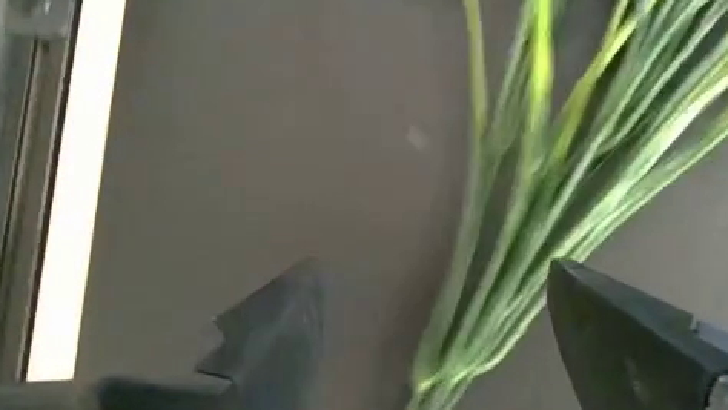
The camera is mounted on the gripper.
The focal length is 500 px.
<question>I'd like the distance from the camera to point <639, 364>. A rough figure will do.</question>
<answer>0.07 meters</answer>
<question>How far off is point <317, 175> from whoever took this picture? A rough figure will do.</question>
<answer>0.16 meters</answer>
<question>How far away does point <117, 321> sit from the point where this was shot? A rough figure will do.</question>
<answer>0.16 meters</answer>
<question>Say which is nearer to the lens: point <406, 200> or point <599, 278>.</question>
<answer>Point <599, 278></answer>
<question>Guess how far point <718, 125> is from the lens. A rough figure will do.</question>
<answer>0.12 meters</answer>
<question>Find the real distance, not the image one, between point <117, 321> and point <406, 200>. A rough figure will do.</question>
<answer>0.10 meters</answer>
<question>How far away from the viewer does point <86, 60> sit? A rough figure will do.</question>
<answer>0.17 meters</answer>
